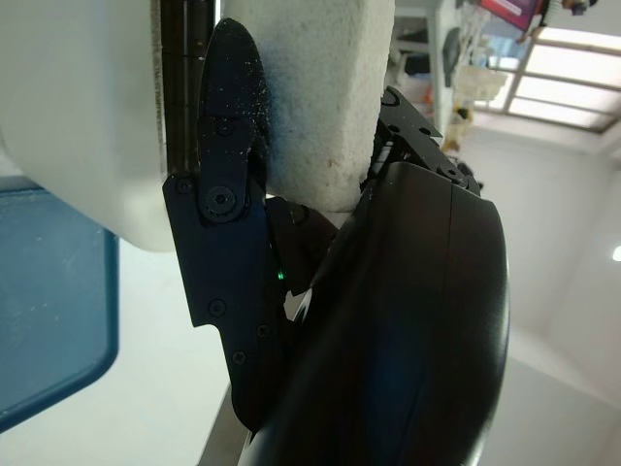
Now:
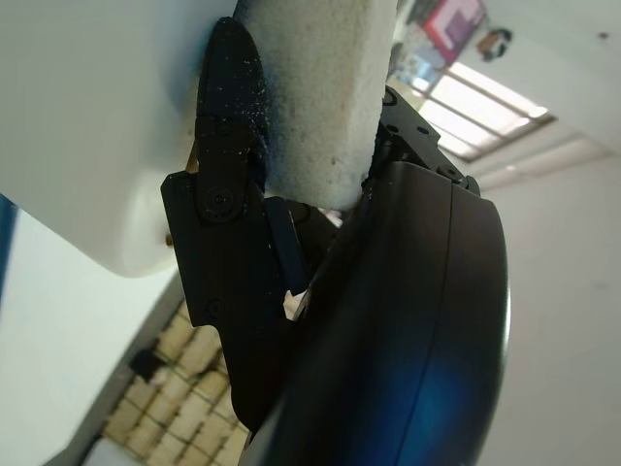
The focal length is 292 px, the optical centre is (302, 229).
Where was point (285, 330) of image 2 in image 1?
on the gripper
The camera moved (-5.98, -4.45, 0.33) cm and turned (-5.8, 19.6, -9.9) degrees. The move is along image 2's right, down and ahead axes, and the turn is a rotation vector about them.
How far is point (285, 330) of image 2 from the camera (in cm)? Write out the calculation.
In image 1: it moves with the camera, so can't triangulate
Depth: about 7.3 cm
